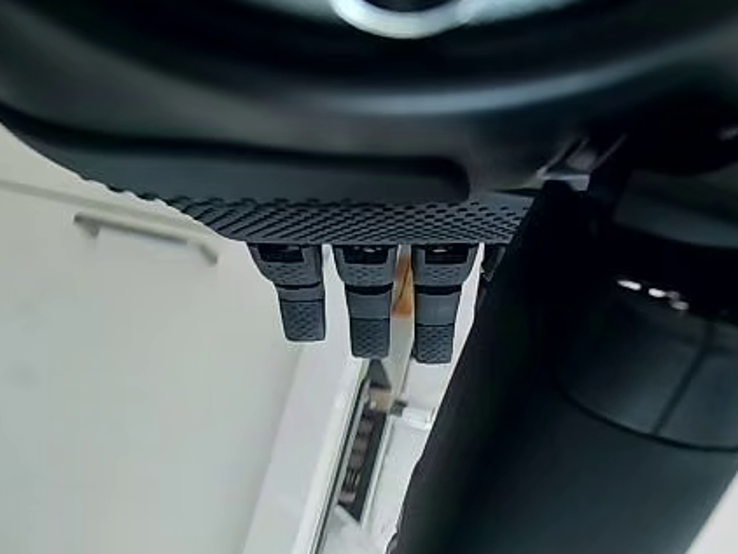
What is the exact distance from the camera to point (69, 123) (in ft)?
0.20

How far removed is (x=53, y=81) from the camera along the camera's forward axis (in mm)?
58

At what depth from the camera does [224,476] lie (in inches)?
18.03

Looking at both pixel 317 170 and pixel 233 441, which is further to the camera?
pixel 233 441

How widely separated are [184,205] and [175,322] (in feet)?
1.47

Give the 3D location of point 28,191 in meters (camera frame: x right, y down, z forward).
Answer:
(-0.324, -0.079, 0.548)

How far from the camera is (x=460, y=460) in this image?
68 mm

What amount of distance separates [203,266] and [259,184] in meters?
0.46

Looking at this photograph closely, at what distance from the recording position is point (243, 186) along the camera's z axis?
0.230ft

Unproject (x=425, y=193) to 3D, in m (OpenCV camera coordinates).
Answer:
(0.007, -0.010, 0.068)

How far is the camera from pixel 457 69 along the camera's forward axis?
0.173ft

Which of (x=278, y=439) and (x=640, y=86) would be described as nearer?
(x=640, y=86)

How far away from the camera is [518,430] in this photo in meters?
0.06

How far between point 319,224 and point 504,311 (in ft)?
0.15

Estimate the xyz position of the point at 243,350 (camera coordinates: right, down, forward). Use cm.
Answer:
(-11.3, 6.7, 48.6)

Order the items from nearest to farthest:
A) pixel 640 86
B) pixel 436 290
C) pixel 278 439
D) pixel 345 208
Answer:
pixel 640 86
pixel 345 208
pixel 436 290
pixel 278 439

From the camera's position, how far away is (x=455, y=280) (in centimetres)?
15.1

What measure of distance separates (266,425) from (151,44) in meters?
0.44

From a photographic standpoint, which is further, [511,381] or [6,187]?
[6,187]

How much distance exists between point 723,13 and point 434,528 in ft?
0.22

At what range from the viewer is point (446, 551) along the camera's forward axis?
70 mm

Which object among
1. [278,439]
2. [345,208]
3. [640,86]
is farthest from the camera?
[278,439]

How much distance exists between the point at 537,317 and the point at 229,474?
0.46m
